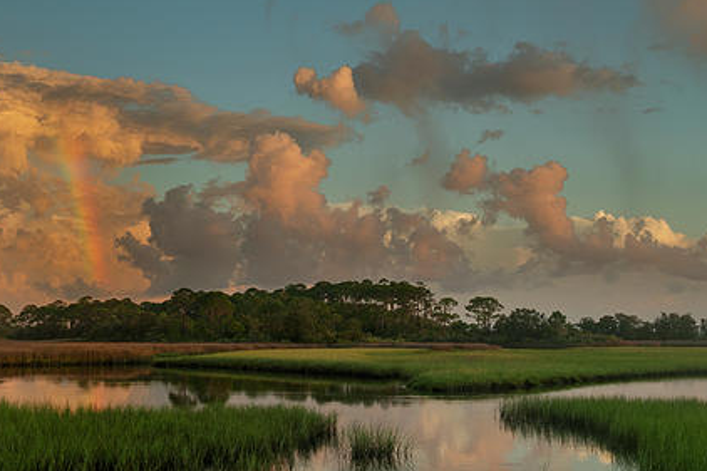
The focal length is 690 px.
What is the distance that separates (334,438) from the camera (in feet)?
74.7

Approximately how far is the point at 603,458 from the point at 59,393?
1355 inches

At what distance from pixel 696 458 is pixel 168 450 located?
1284cm

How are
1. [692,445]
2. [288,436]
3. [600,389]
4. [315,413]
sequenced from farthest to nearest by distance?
[600,389] → [315,413] → [288,436] → [692,445]

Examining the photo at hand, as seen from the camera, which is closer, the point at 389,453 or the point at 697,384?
the point at 389,453

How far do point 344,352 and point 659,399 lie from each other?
45.6 meters

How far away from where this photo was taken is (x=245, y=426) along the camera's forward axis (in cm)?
2101

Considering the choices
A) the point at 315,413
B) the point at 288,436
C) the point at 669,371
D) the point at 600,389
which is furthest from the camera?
the point at 669,371

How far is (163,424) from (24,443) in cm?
417

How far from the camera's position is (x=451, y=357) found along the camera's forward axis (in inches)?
2619

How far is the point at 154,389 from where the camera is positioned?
45.9 metres

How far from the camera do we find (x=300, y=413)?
2458 centimetres

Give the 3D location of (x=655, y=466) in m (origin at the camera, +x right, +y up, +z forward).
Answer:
(7.39, -5.74, 16.53)

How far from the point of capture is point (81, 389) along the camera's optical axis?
4564 cm

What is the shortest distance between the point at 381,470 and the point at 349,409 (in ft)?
46.9

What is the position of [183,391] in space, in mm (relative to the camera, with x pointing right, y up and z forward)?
(-11190, -10432, 44165)

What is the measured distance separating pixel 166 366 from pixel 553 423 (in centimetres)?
5543

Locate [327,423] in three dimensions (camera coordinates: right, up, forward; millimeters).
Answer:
(-948, -6814, 24030)

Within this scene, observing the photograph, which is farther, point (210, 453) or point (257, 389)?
point (257, 389)

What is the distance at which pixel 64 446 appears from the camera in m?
16.7

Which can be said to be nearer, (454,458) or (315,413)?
(454,458)

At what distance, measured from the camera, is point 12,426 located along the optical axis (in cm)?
1912

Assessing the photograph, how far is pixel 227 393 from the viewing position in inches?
1650
